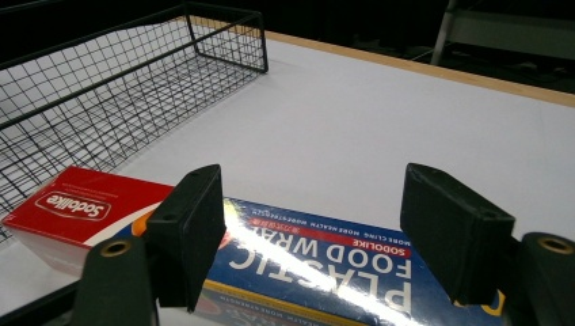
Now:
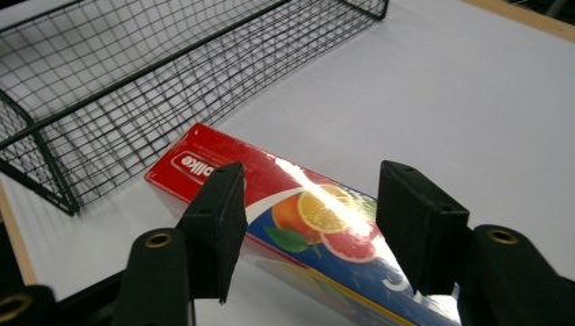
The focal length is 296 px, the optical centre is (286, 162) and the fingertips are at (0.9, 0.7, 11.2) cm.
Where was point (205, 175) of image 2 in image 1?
[70, 208]
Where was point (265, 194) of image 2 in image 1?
[126, 213]
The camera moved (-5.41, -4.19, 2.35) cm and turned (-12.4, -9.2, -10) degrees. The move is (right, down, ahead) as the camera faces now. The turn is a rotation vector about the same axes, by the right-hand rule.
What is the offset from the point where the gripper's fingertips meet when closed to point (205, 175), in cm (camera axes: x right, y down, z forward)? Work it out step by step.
In image 1: (70, 208)
Lens distortion: small
With the camera's turn undone = (70, 208) rotated by (12.4, 9.2, 10) degrees = (136, 112)
Disparity in x = 136 - 205 = -69 px
Pixels from centre = 136 - 286 = -150 px
Depth = (focal length · move right - pixels from centre · move ahead) / disparity = (296 · (-5.41) - (-150) · 2.35) / (-69) = (-1601.36 - (-352.5)) / (-69) = -1248.86 / (-69) = 18.1 cm
Right of the camera = (x - centre x) · depth / focal length = (205 - 286) · 18.1 / 296 = -5.0 cm
Down from the camera = (y - centre y) · depth / focal length = (175 - 162) · 18.1 / 296 = 0.8 cm
Offset = (right, down, depth) - fingertips = (-5.0, 0.8, 18.1) - (0.9, 0.7, 11.2) = (-5.9, 0.1, 6.9) cm
Is that point where the fingertips would close? no
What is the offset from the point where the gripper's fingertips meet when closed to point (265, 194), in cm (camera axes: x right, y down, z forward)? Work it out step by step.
In image 1: (126, 213)
Lens distortion: small
With the camera's turn undone = (126, 213) rotated by (12.4, 9.2, 10) degrees = (183, 125)
Disparity in x = 183 - 265 = -82 px
Pixels from centre = 183 - 286 = -103 px
Depth = (focal length · move right - pixels from centre · move ahead) / disparity = (296 · (-5.41) - (-103) · 2.35) / (-82) = (-1601.36 - (-242.05)) / (-82) = -1359.31 / (-82) = 16.6 cm
Right of the camera = (x - centre x) · depth / focal length = (265 - 286) · 16.6 / 296 = -1.2 cm
Down from the camera = (y - centre y) · depth / focal length = (194 - 162) · 16.6 / 296 = 1.8 cm
Offset = (right, down, depth) - fingertips = (-1.2, 1.8, 16.6) - (0.9, 0.7, 11.2) = (-2.1, 1.1, 5.4) cm
Is that point where the fingertips would close? no
